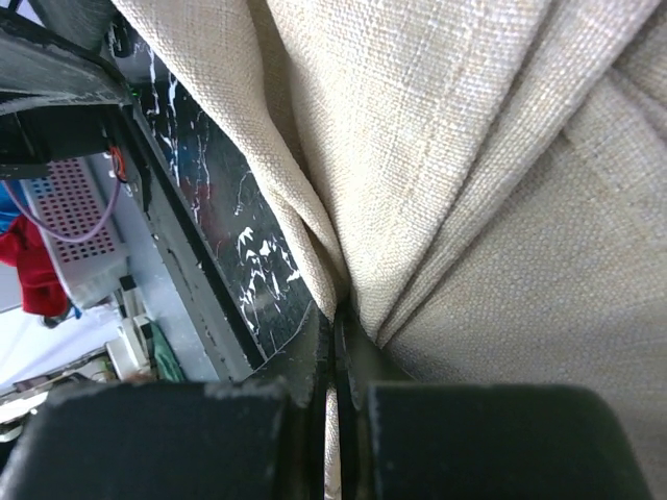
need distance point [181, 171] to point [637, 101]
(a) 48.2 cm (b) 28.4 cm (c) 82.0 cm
(b) 28.4 cm
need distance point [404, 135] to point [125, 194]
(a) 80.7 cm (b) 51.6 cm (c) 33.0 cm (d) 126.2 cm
(b) 51.6 cm
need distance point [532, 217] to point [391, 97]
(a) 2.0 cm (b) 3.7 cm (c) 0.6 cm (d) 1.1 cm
(b) 3.7 cm
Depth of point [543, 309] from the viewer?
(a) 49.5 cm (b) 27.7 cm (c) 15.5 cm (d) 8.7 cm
(d) 8.7 cm
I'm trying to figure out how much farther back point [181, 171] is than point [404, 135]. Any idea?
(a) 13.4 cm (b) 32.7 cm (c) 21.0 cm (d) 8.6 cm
(c) 21.0 cm
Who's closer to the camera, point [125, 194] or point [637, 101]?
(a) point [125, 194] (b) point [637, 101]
(b) point [637, 101]
